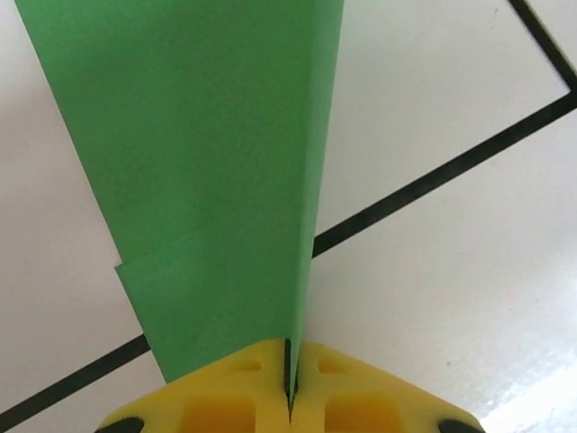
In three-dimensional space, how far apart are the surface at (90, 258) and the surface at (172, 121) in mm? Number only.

37

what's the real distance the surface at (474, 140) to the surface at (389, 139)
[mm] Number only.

20

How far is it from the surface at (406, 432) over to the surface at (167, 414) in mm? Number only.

32

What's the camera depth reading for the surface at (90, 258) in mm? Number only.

110

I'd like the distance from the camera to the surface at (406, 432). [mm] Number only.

63

